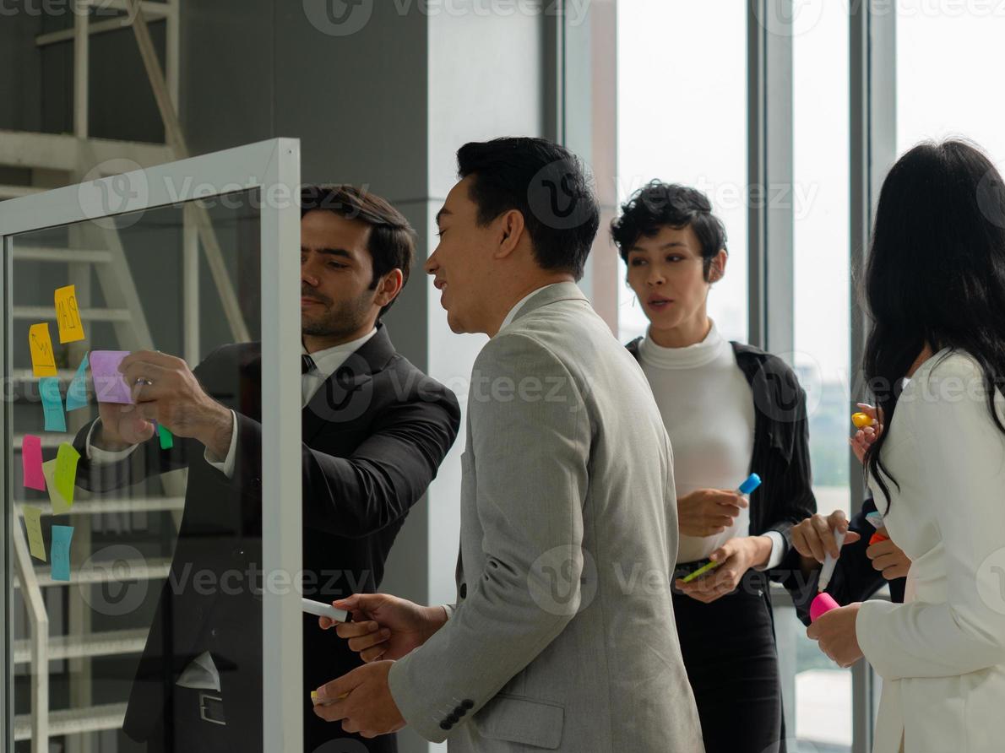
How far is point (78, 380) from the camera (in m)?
4.676
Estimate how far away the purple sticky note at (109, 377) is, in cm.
459.1
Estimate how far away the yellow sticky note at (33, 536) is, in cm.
482.6
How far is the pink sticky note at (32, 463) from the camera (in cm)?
483.3
